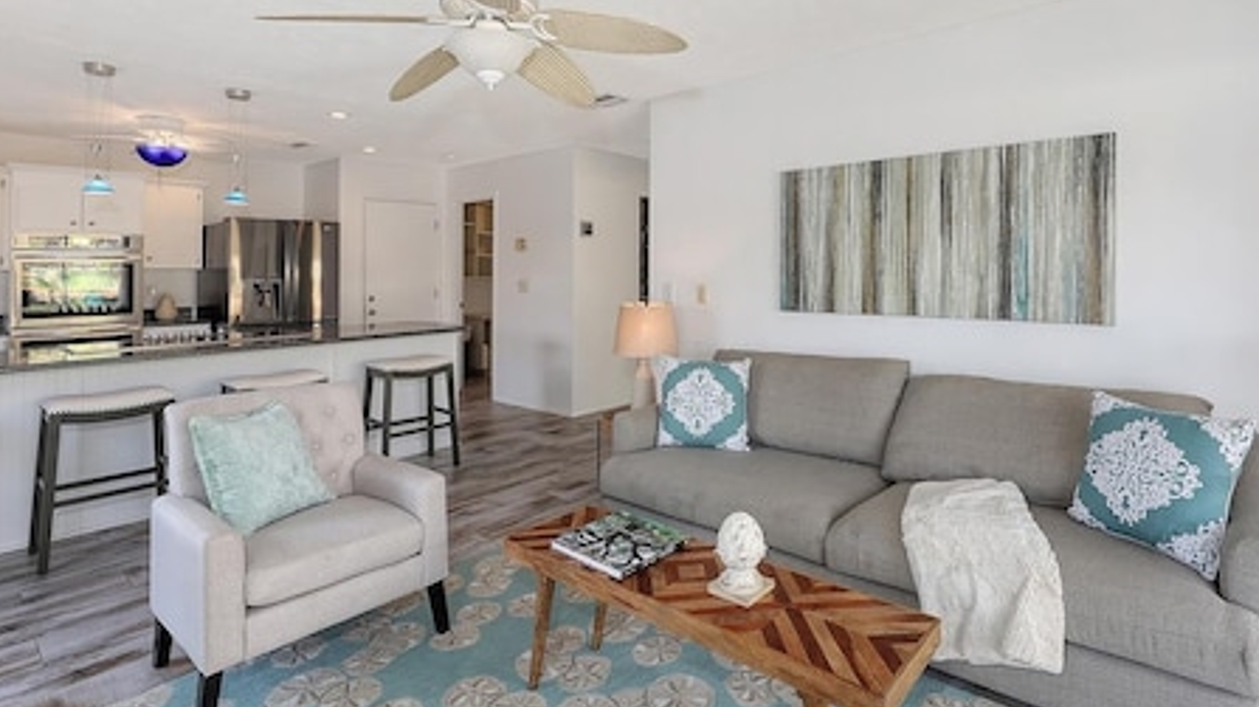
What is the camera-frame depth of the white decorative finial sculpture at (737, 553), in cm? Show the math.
Edge pixels: (741, 511), (741, 606)
Actual size across the line of sight ≈ 25.9 cm
Size in pixels = 606 - 511 = 95 px
Focal length ≈ 680 px
Depth = focal length × actual size / size in pixels = 680 × 25.9 / 95 = 185.4 cm
